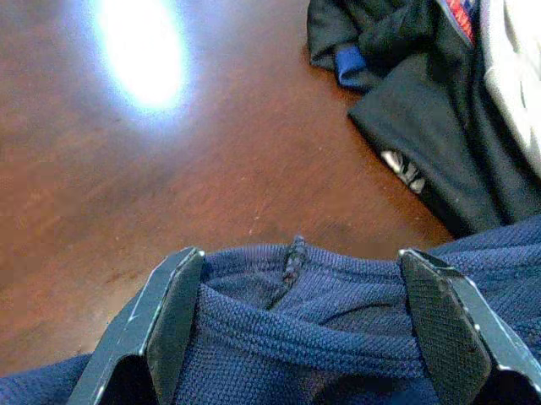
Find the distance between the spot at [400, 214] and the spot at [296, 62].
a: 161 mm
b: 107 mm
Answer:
b
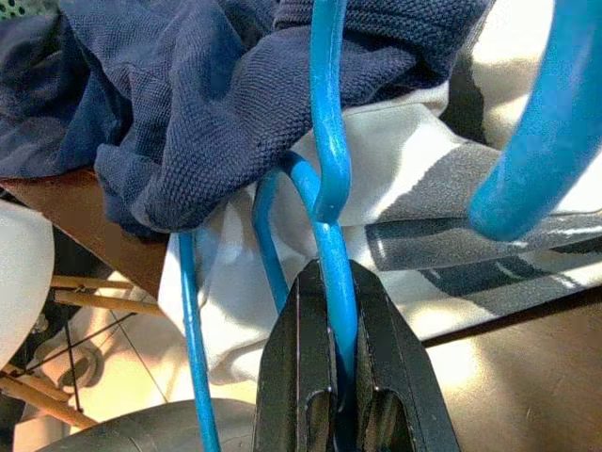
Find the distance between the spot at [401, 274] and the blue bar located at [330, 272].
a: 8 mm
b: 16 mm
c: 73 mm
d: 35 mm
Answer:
c
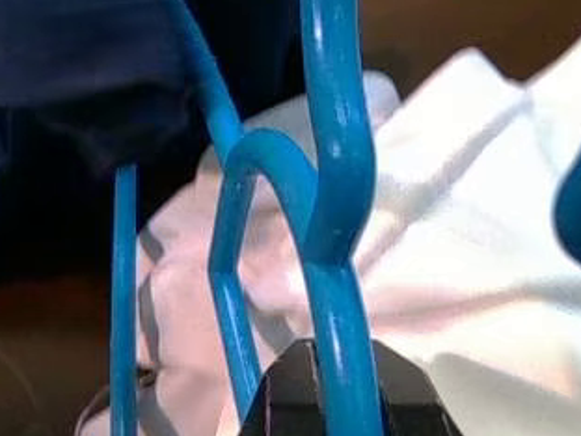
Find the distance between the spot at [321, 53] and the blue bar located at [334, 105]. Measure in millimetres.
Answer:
7 mm.
